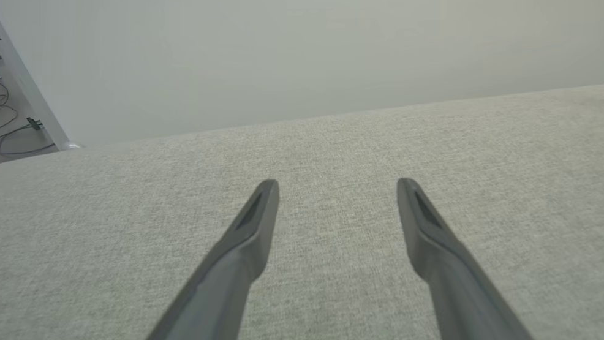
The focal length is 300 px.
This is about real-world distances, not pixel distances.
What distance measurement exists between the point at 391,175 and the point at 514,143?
105mm

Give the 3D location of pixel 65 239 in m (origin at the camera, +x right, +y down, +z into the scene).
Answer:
(-0.136, 0.040, 0.179)

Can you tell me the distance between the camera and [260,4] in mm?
425

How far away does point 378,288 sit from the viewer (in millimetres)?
129

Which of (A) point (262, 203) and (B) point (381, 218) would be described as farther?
(B) point (381, 218)

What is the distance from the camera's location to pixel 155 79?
19.25 inches

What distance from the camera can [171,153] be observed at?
25.8cm

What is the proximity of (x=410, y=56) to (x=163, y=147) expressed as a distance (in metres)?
0.40

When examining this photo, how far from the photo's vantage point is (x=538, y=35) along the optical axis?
45.7 cm

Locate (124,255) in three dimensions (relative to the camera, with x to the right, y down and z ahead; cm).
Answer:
(-9.3, 4.5, 16.3)

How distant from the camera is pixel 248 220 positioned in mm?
86

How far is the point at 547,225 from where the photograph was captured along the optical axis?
0.14 meters

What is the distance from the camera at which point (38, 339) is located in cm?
13.0

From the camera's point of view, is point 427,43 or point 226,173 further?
point 427,43

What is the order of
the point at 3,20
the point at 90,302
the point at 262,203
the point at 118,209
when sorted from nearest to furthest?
the point at 262,203
the point at 90,302
the point at 118,209
the point at 3,20

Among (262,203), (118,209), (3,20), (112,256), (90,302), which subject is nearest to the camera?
(262,203)

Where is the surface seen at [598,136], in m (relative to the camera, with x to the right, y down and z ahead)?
(0.230, -0.026, 0.208)

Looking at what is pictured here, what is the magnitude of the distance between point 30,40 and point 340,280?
1.880ft

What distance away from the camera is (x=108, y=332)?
129 mm

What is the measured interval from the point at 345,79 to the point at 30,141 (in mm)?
1263

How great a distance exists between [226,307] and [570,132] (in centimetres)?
28.1

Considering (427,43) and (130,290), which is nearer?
(130,290)
